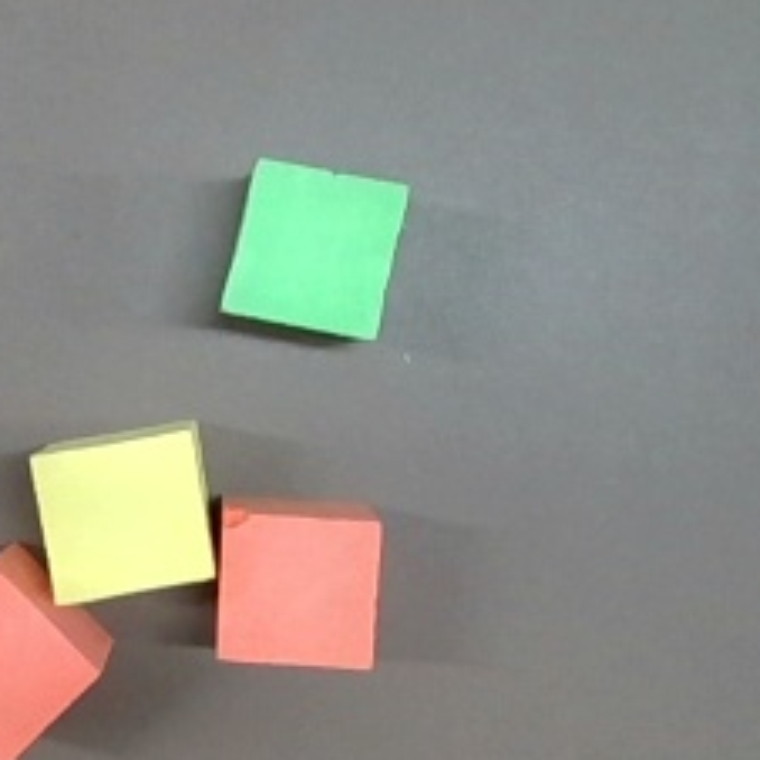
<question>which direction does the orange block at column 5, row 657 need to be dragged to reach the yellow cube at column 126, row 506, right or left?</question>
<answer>right</answer>
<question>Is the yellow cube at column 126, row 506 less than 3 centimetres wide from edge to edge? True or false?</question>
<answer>false</answer>
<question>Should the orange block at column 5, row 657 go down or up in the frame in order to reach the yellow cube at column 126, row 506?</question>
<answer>up</answer>
